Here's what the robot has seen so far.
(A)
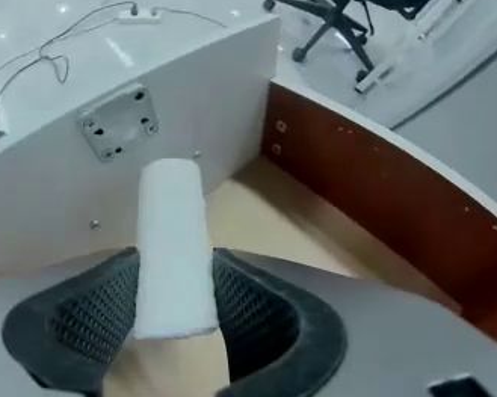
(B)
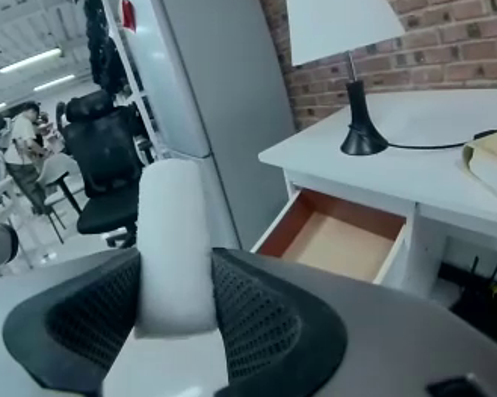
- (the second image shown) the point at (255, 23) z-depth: 860 mm
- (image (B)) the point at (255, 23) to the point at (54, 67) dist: 3929 mm
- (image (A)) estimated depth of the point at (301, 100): 179 mm
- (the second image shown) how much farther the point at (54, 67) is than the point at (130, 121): 1221 mm
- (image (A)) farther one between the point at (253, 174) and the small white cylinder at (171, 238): the point at (253, 174)
